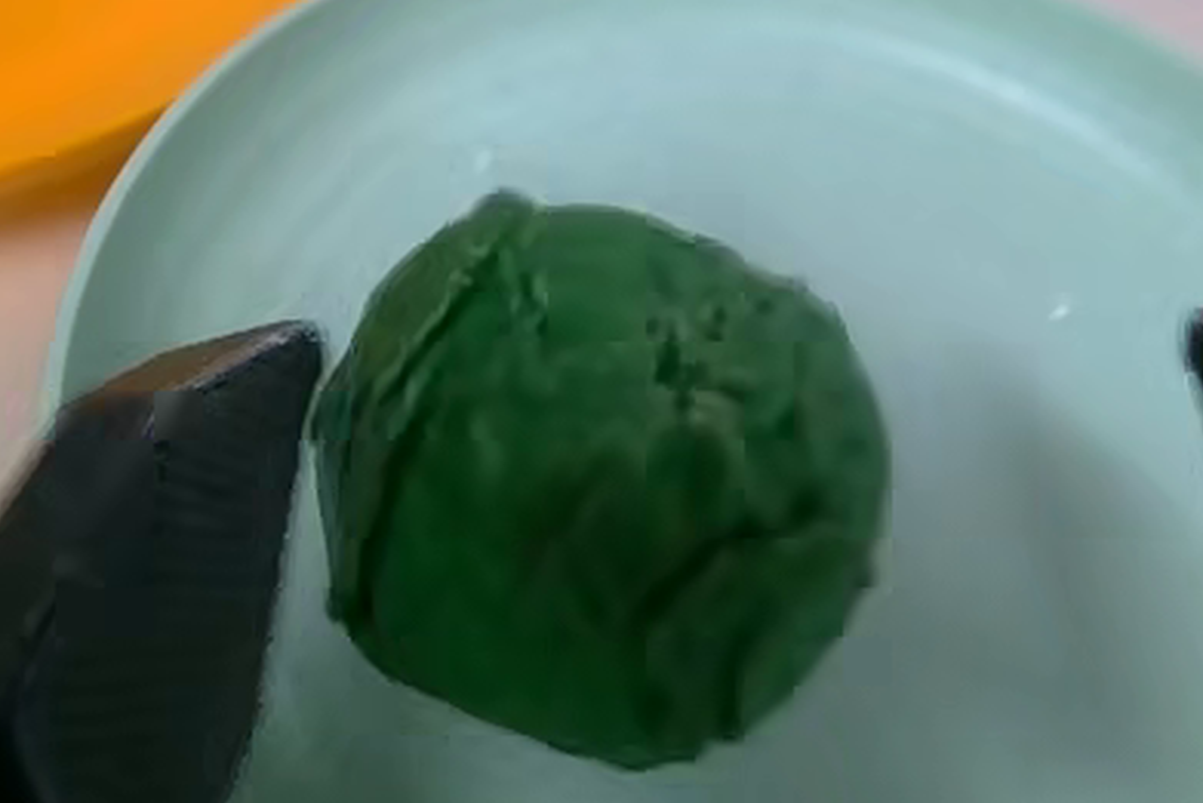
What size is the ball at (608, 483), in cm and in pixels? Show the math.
Physical span ≈ 5.0 cm
Edges: (339, 366), (863, 595)
Span in the image = √((863 - 339)² + (595 - 366)²) = 572 px
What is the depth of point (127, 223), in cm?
14.6
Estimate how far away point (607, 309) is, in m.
0.102
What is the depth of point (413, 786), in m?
0.116
